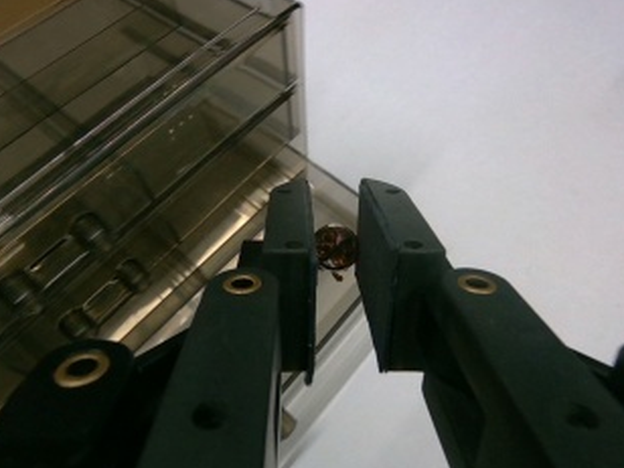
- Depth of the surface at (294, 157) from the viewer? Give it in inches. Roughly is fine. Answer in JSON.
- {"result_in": 9}
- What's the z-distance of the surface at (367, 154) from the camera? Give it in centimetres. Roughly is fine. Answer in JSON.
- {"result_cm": 26}
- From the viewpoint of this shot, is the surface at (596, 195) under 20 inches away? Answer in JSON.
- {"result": true}
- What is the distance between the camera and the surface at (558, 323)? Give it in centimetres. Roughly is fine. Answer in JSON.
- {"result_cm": 21}
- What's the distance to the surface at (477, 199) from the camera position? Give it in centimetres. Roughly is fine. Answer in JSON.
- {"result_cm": 24}
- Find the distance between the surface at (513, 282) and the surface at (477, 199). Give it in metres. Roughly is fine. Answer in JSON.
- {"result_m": 0.05}
